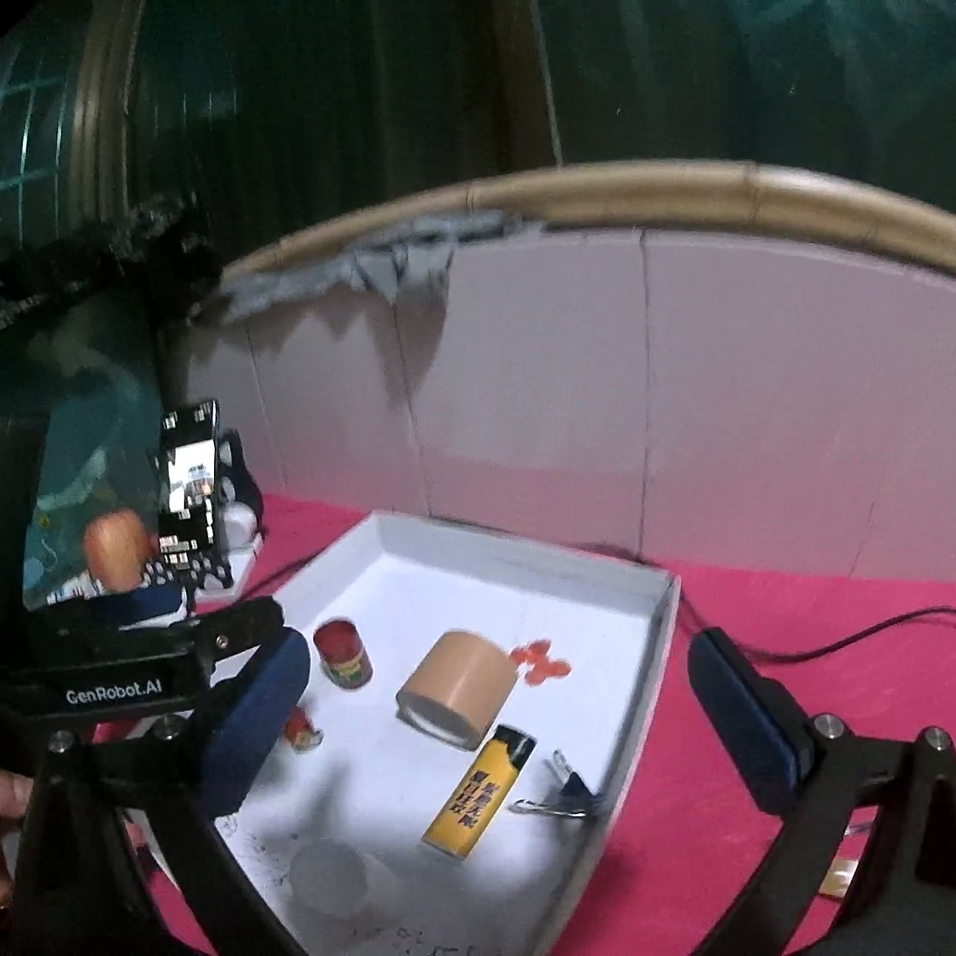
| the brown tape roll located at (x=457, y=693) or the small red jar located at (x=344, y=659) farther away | The small red jar |
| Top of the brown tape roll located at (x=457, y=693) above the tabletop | 48 millimeters |
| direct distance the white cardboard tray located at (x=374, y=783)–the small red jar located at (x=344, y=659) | 79 millimeters |
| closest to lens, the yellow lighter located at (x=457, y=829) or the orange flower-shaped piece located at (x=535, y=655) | The yellow lighter |
